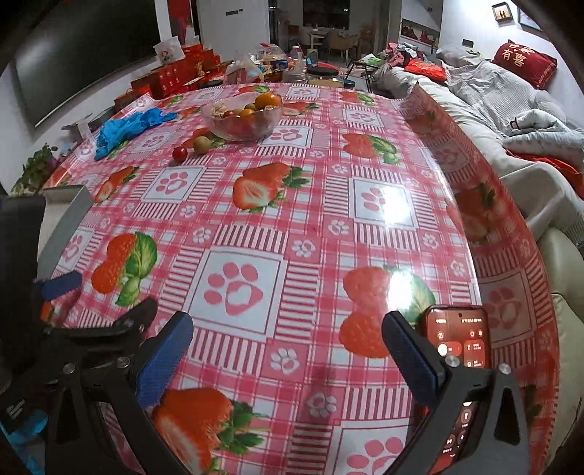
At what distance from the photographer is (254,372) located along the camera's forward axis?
136mm

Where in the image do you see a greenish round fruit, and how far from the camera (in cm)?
[202, 144], 27.2 cm

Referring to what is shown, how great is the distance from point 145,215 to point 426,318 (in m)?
0.297

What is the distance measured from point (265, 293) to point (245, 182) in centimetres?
13.5

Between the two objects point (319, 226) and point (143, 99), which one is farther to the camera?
point (143, 99)

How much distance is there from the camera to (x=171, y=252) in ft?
0.631

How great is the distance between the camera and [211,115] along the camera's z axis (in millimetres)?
287

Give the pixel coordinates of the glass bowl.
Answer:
(242, 122)

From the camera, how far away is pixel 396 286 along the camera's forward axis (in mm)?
169

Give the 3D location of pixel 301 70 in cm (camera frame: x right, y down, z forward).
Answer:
(5.6, -64.3, 61.6)

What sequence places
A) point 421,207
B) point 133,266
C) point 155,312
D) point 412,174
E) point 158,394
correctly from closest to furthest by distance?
point 158,394 < point 155,312 < point 133,266 < point 421,207 < point 412,174

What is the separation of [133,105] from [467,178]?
810mm

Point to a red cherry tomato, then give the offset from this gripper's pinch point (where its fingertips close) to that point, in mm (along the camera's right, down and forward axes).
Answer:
(180, 154), offset (-149, -169, 138)

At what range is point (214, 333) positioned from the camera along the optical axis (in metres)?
0.151

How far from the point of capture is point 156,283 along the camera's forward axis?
17.4 cm

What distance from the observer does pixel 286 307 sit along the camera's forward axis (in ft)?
0.533

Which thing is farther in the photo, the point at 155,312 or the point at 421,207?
the point at 421,207

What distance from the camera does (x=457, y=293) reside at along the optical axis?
0.159 meters

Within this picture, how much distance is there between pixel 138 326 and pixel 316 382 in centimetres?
12.6

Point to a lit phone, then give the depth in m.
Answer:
[459,338], 0.126 m

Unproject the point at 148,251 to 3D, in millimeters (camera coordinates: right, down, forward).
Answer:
(-137, 2, 193)
